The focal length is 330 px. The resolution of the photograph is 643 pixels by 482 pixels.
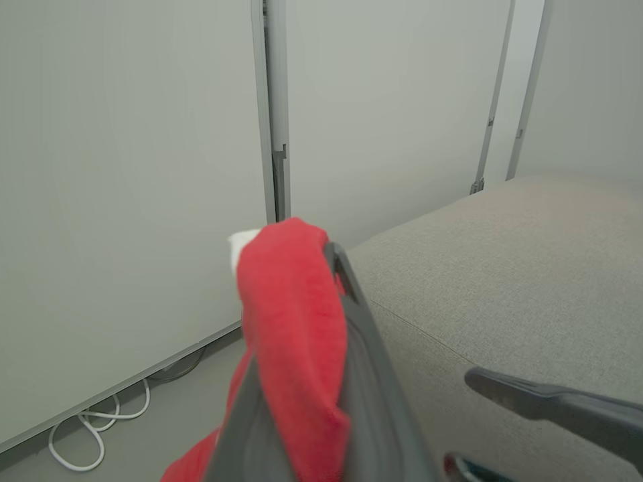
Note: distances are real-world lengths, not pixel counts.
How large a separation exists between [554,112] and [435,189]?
519 mm

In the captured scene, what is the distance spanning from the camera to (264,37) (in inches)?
25.15

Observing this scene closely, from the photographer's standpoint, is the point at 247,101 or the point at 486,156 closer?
the point at 247,101

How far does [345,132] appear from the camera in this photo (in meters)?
0.857

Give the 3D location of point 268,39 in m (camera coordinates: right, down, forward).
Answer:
(-0.106, -0.410, 0.648)

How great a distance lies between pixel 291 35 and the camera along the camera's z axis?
0.661 m

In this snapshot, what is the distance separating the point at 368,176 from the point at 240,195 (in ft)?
1.392

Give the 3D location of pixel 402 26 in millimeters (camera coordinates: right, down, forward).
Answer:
(217, -575, 843)

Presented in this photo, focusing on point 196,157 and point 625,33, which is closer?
point 196,157

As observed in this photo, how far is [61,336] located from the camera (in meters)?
0.570

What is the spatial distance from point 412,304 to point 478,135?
1155 millimetres

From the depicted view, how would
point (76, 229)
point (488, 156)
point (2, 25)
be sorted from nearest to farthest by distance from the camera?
point (2, 25) → point (76, 229) → point (488, 156)

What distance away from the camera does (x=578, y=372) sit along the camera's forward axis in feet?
1.121

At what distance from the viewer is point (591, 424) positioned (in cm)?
11.3

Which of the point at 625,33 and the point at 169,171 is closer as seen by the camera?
the point at 169,171

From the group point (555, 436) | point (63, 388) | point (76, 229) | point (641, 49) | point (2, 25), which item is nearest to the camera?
point (555, 436)

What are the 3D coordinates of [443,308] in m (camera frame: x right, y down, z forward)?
(0.168, 0.093, 0.445)

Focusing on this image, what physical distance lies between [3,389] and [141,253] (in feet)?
1.022

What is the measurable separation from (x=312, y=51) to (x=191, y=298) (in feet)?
1.990

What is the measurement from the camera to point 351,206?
38.58 inches

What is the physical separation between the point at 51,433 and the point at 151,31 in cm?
78.6

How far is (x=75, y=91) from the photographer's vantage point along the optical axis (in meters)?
0.469

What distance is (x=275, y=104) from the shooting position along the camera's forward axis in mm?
702
